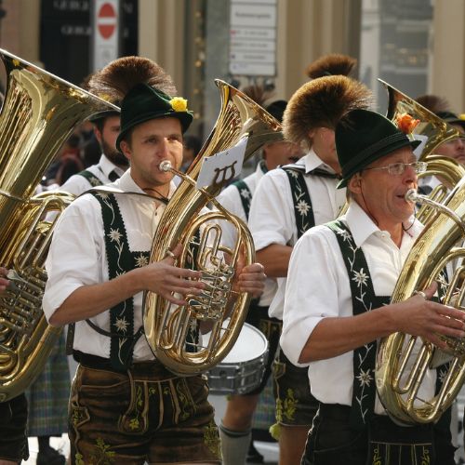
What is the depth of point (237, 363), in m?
12.039
